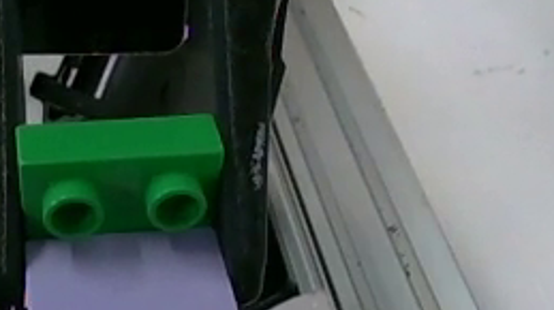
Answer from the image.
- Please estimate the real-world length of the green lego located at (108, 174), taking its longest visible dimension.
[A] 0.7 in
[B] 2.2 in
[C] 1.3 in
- C
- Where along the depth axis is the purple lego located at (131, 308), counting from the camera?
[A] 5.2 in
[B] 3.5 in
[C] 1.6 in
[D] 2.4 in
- A
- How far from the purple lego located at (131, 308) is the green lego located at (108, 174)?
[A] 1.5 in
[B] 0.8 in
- B
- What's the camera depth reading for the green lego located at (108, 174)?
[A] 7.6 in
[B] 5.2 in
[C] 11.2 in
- B
